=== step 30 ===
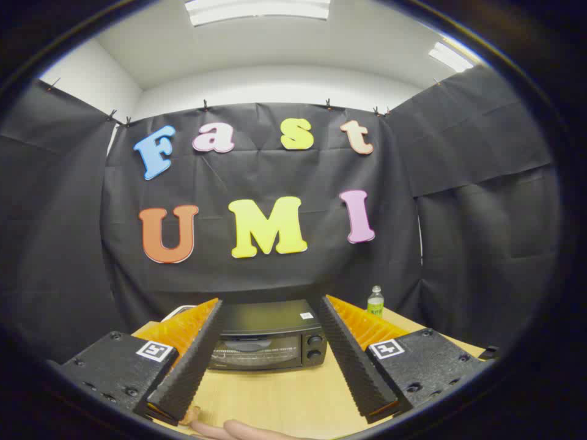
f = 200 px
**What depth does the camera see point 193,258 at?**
Approximately 80.6 cm.

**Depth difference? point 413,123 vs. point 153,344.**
Point 413,123 is farther by 99.5 cm.

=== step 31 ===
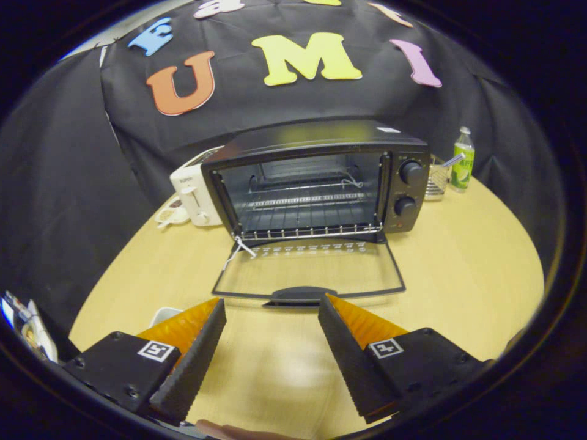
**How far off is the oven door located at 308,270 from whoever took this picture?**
Around 30.1 cm.

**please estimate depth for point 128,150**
Roughly 60.2 cm from the viewpoint.

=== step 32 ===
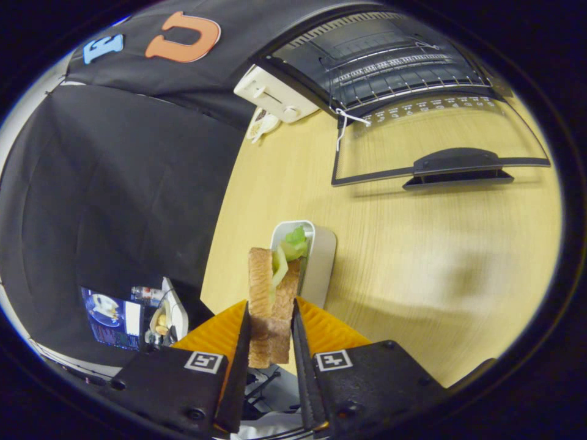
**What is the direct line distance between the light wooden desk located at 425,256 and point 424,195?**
roughly 7.0 cm

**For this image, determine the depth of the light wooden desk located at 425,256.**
I'd say 15.8 cm.

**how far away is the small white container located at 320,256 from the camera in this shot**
The small white container located at 320,256 sits about 20.4 cm away.

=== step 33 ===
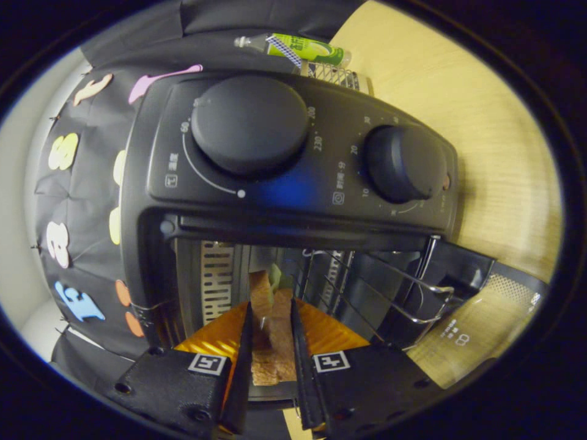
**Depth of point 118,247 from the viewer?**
Looks like 49.4 cm.

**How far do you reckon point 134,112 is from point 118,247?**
~58.1 cm

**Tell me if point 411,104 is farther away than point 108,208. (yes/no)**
No

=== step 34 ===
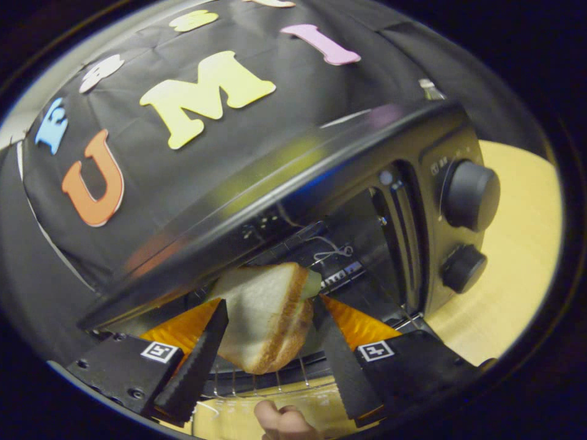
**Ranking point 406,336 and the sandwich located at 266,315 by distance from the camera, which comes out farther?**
The sandwich located at 266,315 is the more distant one.

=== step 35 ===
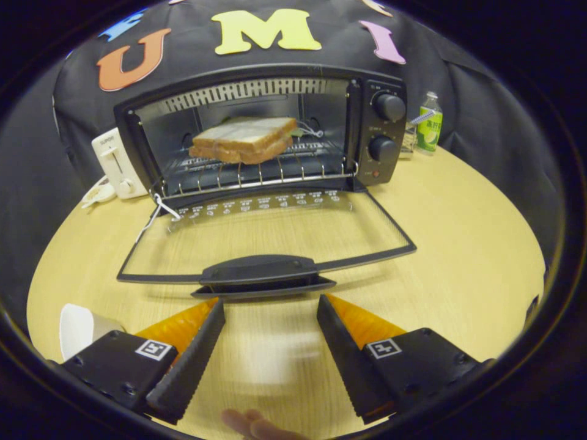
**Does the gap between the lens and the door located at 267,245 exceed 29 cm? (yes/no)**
No

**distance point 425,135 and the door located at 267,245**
My estimate is 46.6 cm.

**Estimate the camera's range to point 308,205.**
25.6 cm from the camera.

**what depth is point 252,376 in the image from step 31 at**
Roughly 16.4 cm from the viewpoint.

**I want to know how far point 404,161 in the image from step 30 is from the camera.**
It's 119.1 cm away.

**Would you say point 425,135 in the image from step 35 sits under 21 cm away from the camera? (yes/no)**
No

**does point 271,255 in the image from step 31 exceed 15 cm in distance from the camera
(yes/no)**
Yes

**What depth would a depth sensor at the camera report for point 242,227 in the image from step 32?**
Close to 38.4 cm.

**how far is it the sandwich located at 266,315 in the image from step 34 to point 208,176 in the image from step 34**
About 43.8 cm.

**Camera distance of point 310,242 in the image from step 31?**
Estimated at 35.1 cm.

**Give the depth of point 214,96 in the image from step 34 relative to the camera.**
I'd say 42.0 cm.

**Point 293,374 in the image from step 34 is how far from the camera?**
The camera is 13.4 cm from point 293,374 in the image from step 34.

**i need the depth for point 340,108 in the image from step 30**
Roughly 129.1 cm.

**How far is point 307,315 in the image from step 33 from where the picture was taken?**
11.5 cm from the camera.

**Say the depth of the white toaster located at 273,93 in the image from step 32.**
Looks like 27.5 cm.

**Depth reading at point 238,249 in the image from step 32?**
Approximately 37.4 cm.

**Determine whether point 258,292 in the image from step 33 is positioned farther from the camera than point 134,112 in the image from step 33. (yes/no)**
No

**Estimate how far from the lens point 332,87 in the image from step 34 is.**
Looks like 44.8 cm.

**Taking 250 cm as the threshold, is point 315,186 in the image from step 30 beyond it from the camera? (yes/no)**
No

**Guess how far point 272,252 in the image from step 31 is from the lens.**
It's 34.1 cm away.

